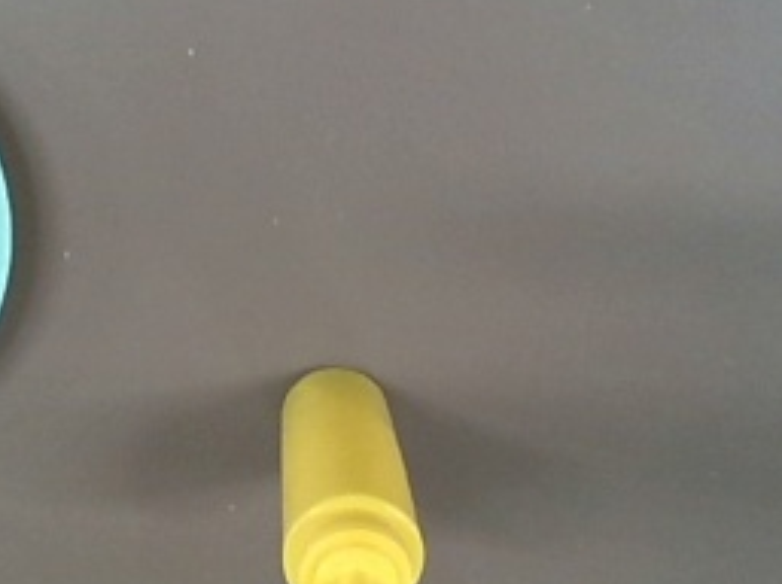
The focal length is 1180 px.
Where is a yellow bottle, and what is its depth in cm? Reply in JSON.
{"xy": [357, 549], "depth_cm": 38.1}
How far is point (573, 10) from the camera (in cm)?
48.4
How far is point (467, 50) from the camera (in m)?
0.49
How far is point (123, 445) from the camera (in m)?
0.53
